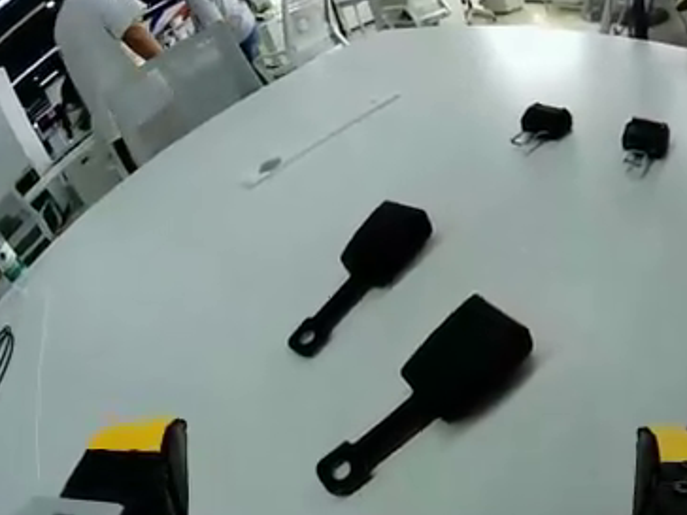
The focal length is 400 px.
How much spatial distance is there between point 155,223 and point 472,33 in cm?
78.3

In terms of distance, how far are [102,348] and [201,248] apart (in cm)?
18.4

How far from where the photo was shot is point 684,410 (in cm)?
15.7

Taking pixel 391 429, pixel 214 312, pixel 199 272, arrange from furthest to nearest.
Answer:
pixel 199 272 > pixel 214 312 > pixel 391 429

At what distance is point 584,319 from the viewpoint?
231mm

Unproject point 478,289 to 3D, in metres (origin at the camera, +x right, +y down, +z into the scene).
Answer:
(0.101, 0.025, 0.288)

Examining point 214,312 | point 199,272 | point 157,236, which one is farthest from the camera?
point 157,236

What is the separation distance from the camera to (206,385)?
1.055 ft

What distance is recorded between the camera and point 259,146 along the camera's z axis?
67.3cm

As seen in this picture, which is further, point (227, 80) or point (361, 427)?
point (227, 80)

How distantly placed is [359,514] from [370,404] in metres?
0.08

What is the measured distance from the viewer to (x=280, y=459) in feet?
0.82

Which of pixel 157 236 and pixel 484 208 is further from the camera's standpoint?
pixel 157 236

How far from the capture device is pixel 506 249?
0.30m

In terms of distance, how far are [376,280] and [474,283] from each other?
0.260 ft

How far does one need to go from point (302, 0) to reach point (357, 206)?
6.543ft

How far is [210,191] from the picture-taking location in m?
0.61

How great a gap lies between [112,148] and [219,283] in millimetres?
1064

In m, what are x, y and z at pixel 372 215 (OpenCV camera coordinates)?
(0.026, -0.036, 0.350)

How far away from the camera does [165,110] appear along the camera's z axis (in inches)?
41.48

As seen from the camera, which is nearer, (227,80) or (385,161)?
(385,161)

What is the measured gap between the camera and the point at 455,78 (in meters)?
0.60

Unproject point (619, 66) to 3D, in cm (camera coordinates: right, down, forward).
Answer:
(42.0, -29.8, 46.0)
